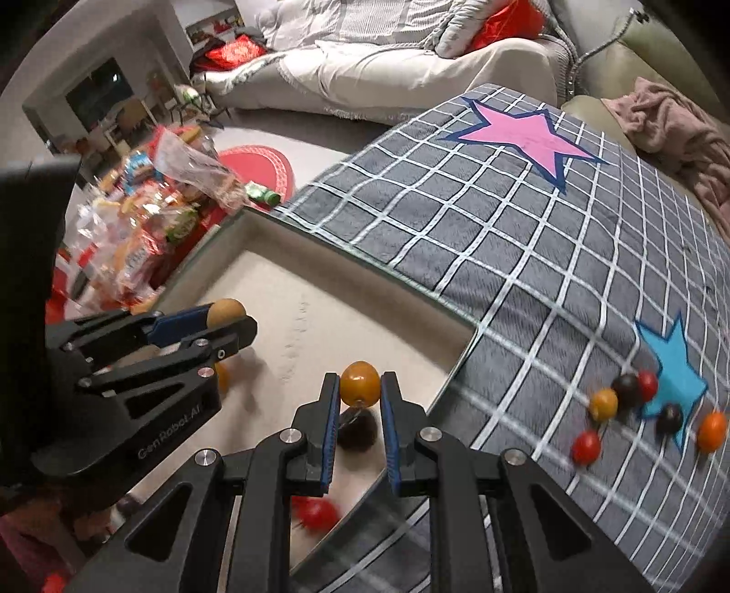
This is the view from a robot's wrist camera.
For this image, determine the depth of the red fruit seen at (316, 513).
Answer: 12.0 cm
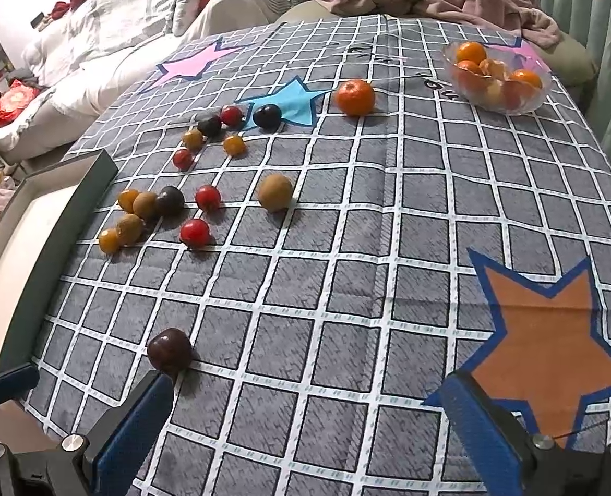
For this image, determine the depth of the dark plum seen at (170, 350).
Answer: 16.7 cm
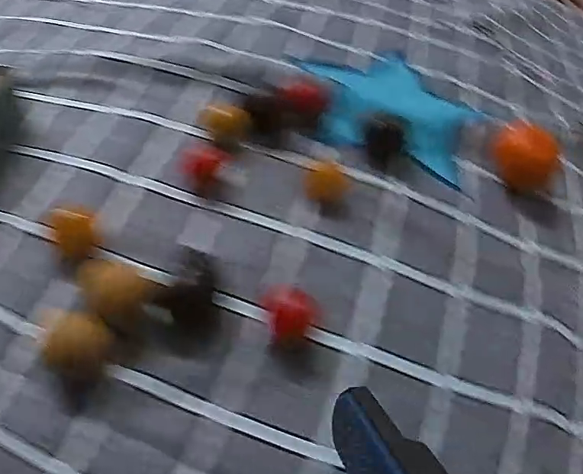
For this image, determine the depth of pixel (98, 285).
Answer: 15.4 cm
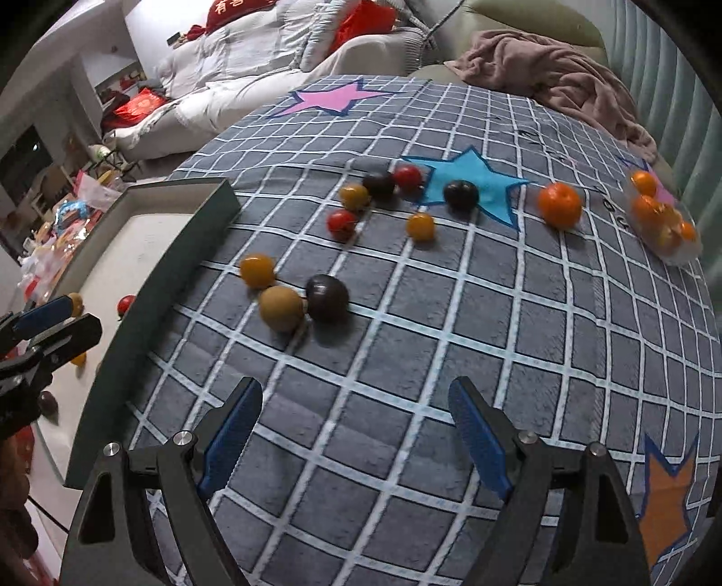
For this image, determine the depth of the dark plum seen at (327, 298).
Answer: 14.7 cm
